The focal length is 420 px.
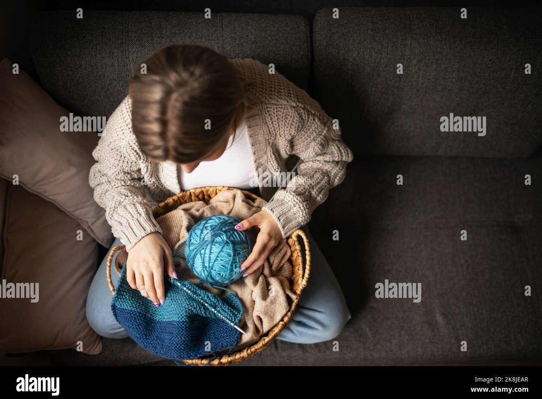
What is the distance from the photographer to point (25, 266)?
1.04m

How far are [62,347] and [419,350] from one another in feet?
3.19

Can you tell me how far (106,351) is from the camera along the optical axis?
1.15 metres

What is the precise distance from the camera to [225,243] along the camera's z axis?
0.89 m

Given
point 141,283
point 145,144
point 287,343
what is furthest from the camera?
point 287,343

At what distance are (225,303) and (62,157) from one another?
0.55 metres

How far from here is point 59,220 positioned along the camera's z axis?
3.69 ft

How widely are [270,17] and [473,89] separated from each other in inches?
23.2

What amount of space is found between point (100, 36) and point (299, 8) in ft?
2.18

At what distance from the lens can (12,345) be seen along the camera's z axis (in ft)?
3.34

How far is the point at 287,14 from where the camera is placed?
3.99ft

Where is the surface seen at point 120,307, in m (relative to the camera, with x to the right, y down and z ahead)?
(-0.33, 0.24, 0.94)

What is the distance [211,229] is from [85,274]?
1.55 ft

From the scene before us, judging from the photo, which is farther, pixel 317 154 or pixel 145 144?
pixel 317 154

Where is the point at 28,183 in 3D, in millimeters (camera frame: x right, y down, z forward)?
(-592, -40, 1025)

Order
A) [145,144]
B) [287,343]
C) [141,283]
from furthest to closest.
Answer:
[287,343] > [141,283] > [145,144]

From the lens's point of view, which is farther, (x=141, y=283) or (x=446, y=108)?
(x=446, y=108)

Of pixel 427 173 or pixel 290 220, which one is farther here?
pixel 427 173

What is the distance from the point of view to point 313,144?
1051mm

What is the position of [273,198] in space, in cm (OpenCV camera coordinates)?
(1, 0, 105)

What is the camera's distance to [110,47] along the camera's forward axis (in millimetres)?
1055

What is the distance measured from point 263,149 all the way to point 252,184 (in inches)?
5.9

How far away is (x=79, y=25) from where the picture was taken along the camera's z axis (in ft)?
3.47
